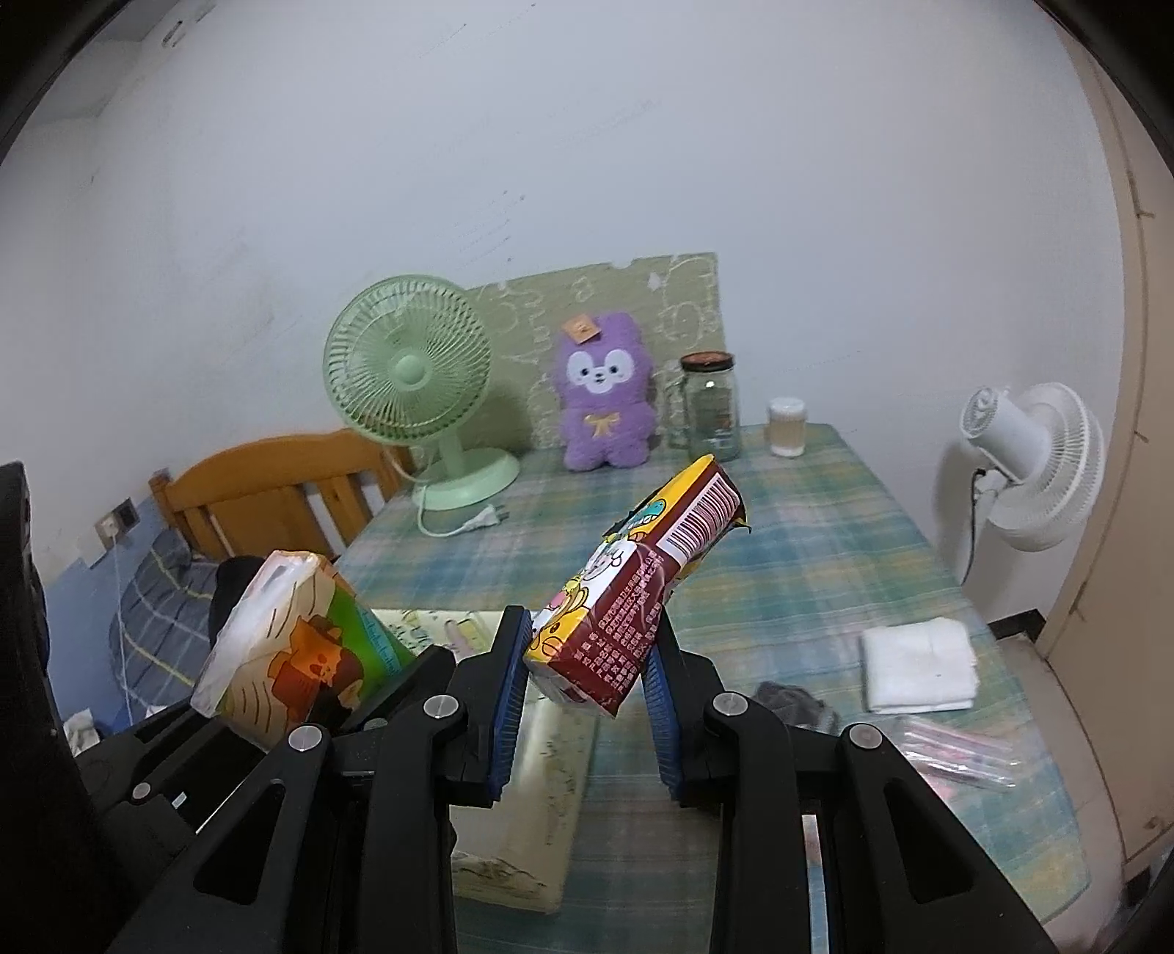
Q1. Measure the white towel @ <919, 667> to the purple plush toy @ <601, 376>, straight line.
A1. Close to 51.3 centimetres.

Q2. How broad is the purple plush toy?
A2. 12.3 centimetres, roughly.

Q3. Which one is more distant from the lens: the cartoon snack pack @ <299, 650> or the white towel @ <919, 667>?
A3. Probably the white towel.

